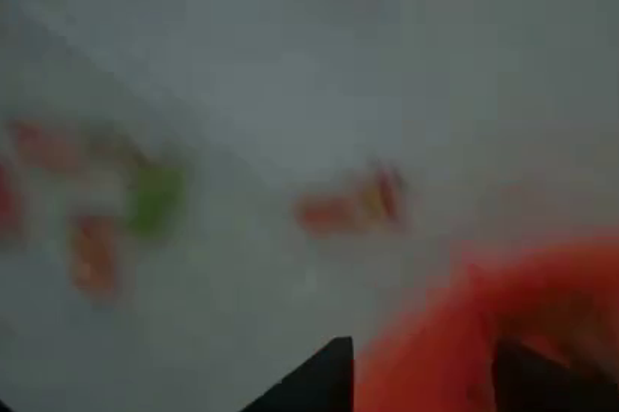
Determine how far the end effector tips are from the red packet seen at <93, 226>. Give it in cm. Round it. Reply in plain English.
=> 24 centimetres, roughly.
